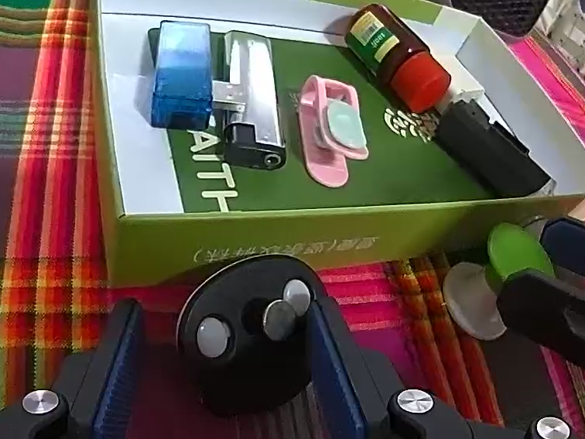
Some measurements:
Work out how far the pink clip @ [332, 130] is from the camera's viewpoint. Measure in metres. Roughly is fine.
Somewhere near 0.17 m.
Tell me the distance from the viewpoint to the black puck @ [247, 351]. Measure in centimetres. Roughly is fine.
11 cm or so.
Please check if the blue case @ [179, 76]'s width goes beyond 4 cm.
no
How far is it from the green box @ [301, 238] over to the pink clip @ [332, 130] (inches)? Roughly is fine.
2 in
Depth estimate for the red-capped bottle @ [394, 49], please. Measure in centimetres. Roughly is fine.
About 21 cm.
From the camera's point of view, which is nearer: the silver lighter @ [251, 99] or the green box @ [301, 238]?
The green box is the nearer one.
